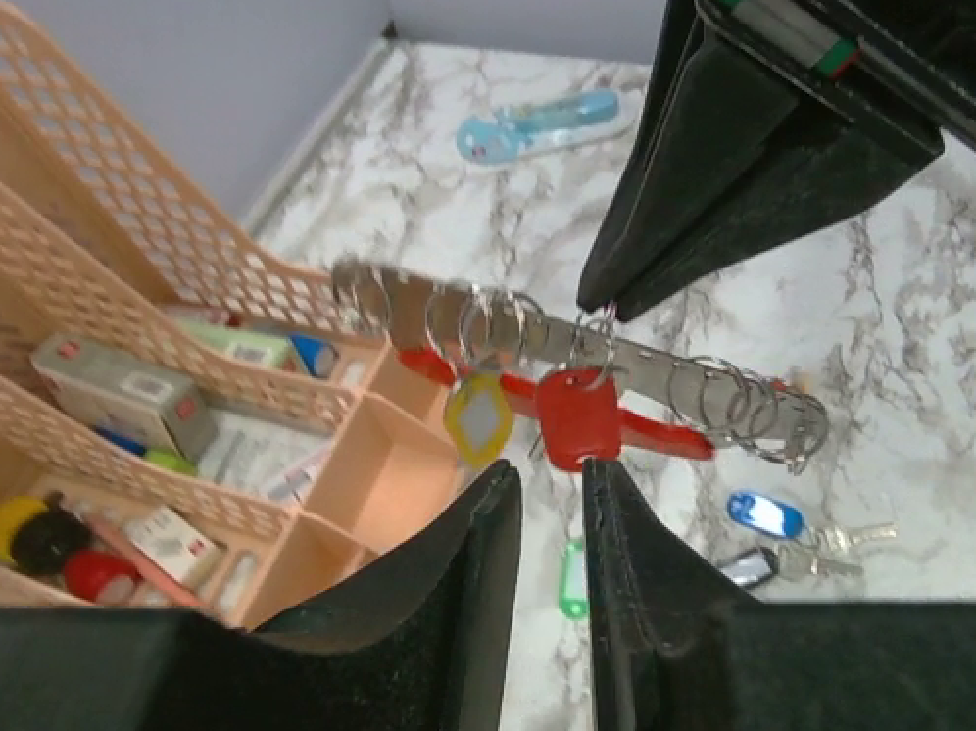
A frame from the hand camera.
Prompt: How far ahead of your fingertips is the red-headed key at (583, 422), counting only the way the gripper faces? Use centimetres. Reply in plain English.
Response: Around 3.2 centimetres to go.

